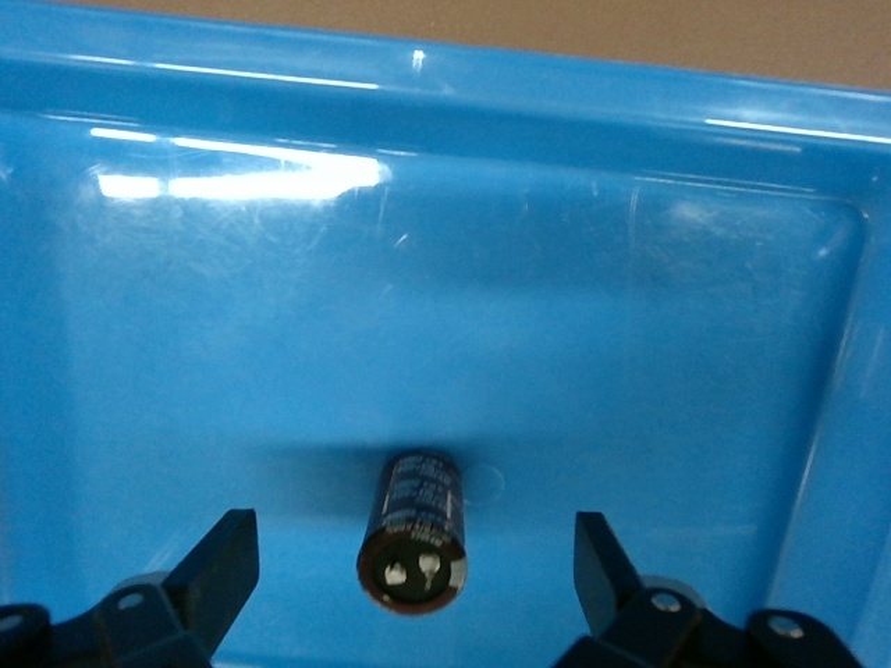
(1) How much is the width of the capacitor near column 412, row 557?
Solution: The capacitor near column 412, row 557: about 1.0 in.
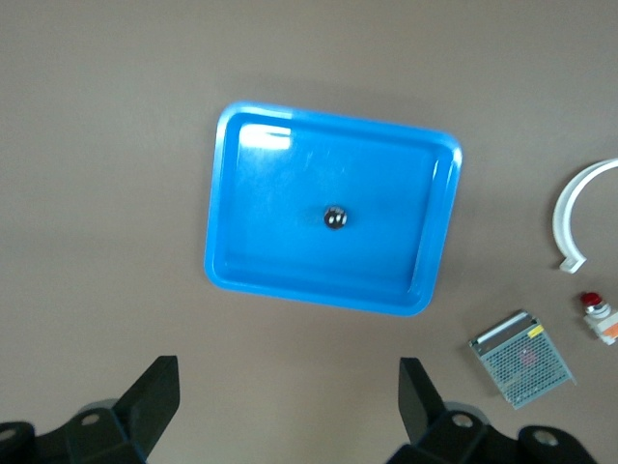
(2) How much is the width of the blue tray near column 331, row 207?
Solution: The blue tray near column 331, row 207: about 13.0 in.
